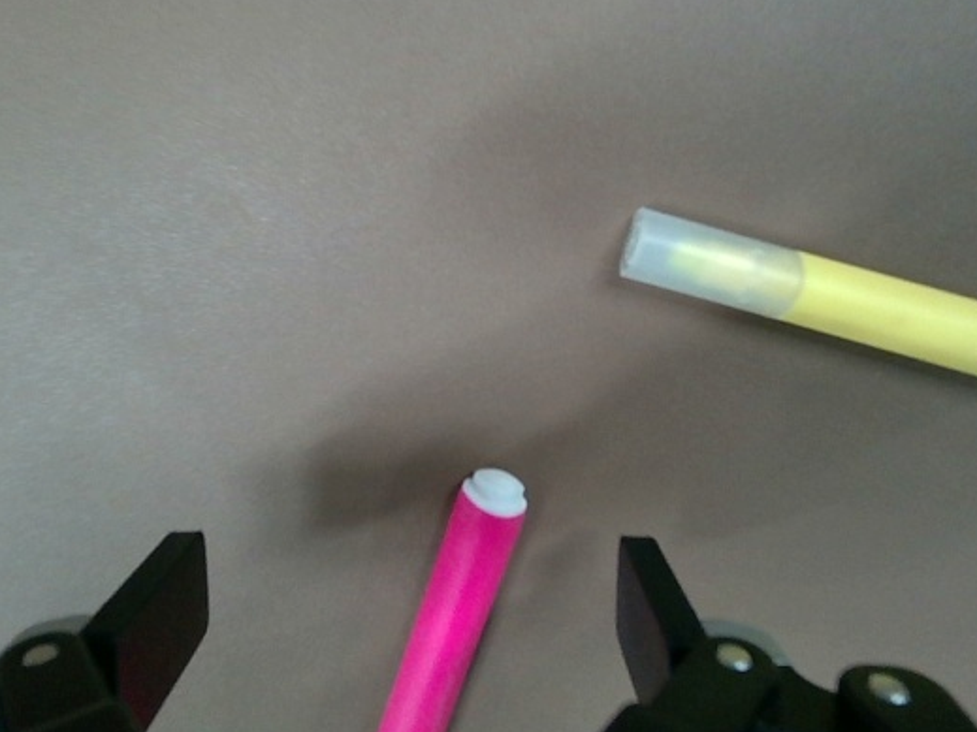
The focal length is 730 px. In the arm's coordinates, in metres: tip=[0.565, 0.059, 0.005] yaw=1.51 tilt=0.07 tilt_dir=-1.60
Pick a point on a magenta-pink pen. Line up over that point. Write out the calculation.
Magenta-pink pen: pixel (458, 608)
Where the gripper would land: (427, 528)
Gap right in the picture ≈ 0.008 m
Gap up in the picture ≈ -0.016 m
Picture right, in the arm's axes = (cos(yaw), sin(yaw)) = (cos(1.51), sin(1.51)) = (0.061, 0.998)
Picture up, in the arm's axes = (-sin(yaw), cos(yaw)) = (-0.998, 0.061)
Move = gap right * picture right + gap up * picture up = 0.008 * (0.061, 0.998) + (-0.016) * (-0.998, 0.061) = (0.016, 0.007) m
Goal = tip + move = (0.565, 0.059) + (0.016, 0.007) = (0.581, 0.066) m
Distance to move = sqrt(0.016^2 + 0.007^2) = 0.017 m
Already lined up (within 0.02 m)? 0.017 < 0.02, so yes
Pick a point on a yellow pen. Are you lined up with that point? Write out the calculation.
Yellow pen: pixel (842, 303)
Where the gripper would land: (427, 528)
Gap right in the picture ≈ 0.092 m
Gap up in the picture ≈ 0.058 m
Picture right, in the arm's axes = (cos(yaw), sin(yaw)) = (cos(1.51), sin(1.51)) = (0.061, 0.998)
Picture up, in the arm's axes = (-sin(yaw), cos(yaw)) = (-0.998, 0.061)
Move = gap right * picture right + gap up * picture up = 0.092 * (0.061, 0.998) + 0.058 * (-0.998, 0.061) = (-0.052, 0.095) m
Goal = tip + move = (0.565, 0.059) + (-0.052, 0.095) = (0.513, 0.154) m
Distance to move = sqrt((-0.052)^2 + 0.095^2) = 0.108 m
Lined up (within 0.02 m)? 0.108 >= 0.02, so no
